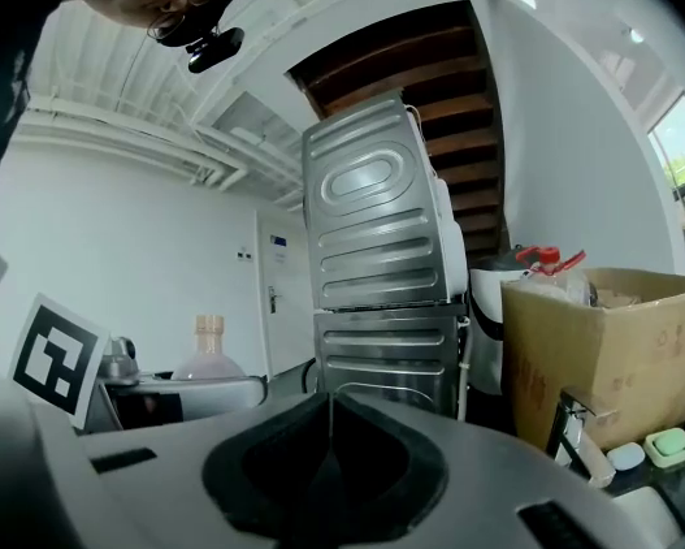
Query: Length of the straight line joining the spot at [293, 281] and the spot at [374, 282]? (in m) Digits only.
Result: 2.134
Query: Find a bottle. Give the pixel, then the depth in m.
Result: [209, 353], 0.141 m
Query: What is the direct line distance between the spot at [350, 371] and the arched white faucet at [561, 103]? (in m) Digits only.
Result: arched white faucet not visible
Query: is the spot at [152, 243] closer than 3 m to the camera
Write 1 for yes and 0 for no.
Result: 1
